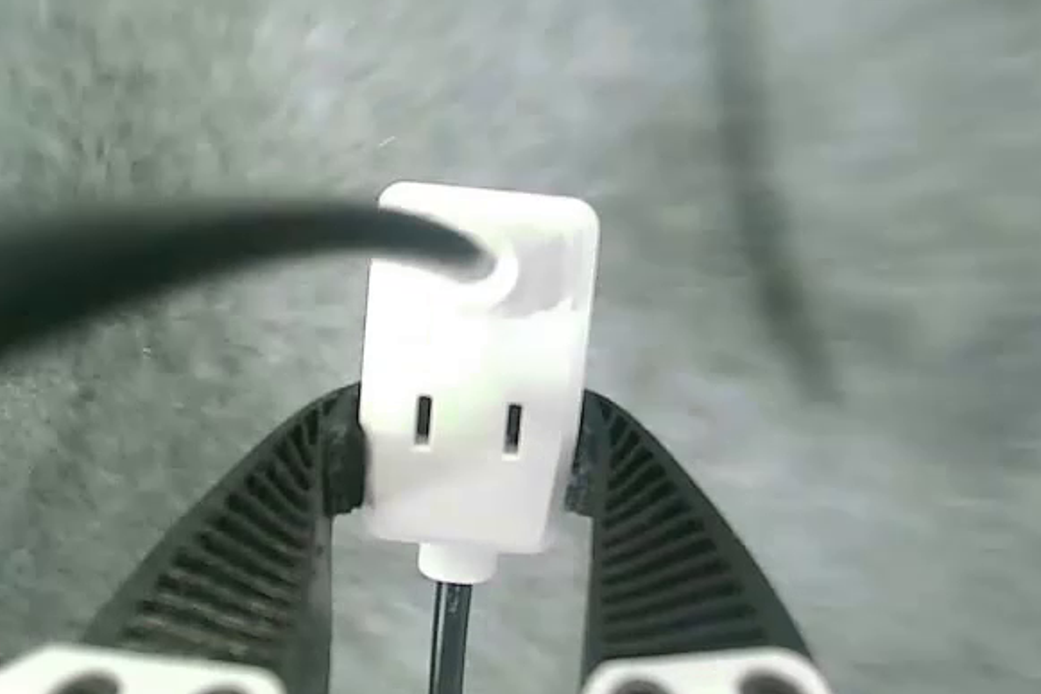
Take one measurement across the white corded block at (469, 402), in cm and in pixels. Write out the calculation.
Actual size: about 6.4 cm
Edge pixels: (452, 582), (491, 191)
Size in the image = sqrt((491 - 452)^2 + (582 - 191)^2) = 393 px
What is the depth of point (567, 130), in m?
0.192
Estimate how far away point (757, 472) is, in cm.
20.2
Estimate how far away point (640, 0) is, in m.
0.186
